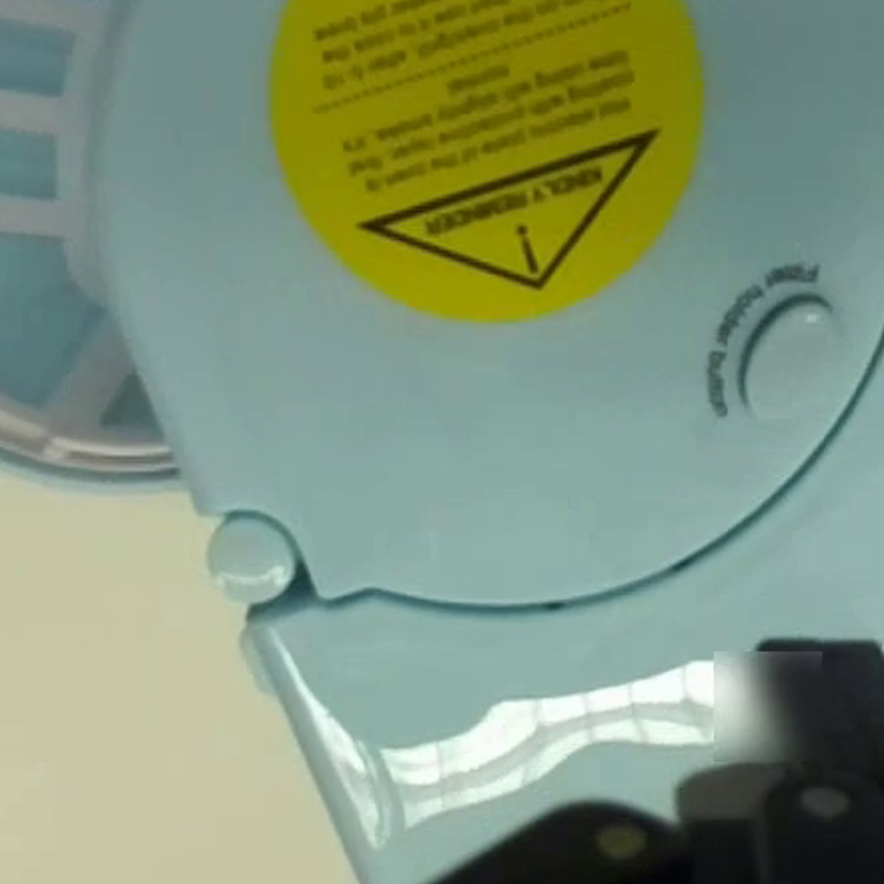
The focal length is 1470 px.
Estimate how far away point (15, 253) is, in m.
0.28
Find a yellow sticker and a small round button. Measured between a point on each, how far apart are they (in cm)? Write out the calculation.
Yellow sticker: pixel (486, 79), depth: about 21.8 cm
Small round button: pixel (798, 349), depth: about 22.6 cm
Difference across the image: about 6.2 cm
Depth difference = 22.6 - 21.8 = 0.8 cm
Straight-line distance = sqrt(difference across the image^2 + depth difference^2) = sqrt(6.2^2 + 0.8^2) = 6.3 cm
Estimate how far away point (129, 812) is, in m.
0.50
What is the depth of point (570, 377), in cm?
23.1
